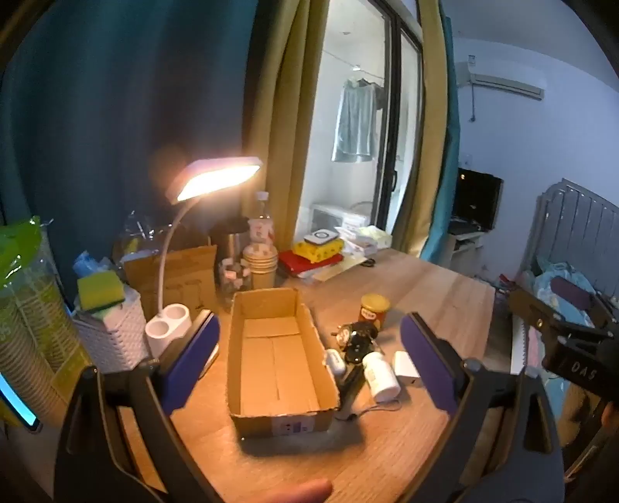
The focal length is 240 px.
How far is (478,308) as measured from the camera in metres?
0.507

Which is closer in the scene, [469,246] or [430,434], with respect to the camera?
[430,434]

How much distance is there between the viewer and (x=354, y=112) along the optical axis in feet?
6.076

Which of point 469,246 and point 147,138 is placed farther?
point 469,246

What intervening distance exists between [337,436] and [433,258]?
46.93 inches

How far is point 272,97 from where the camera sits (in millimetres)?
452

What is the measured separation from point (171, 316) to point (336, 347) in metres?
0.294

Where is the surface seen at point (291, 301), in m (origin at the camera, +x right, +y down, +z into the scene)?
(-0.033, 0.101, 0.456)

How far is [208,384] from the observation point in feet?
0.960

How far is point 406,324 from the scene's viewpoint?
100 millimetres

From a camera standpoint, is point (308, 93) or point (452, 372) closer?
point (452, 372)

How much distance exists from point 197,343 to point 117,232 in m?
0.403

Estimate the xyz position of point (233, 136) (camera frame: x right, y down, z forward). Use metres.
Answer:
(-0.161, -0.246, 0.458)

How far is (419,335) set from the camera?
0.288 feet

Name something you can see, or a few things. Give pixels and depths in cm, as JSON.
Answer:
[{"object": "empty cardboard box", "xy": [276, 360], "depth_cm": 35.8}]

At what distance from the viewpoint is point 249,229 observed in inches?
20.96

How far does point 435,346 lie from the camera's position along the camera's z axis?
77 mm

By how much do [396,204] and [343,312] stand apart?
1.066 m
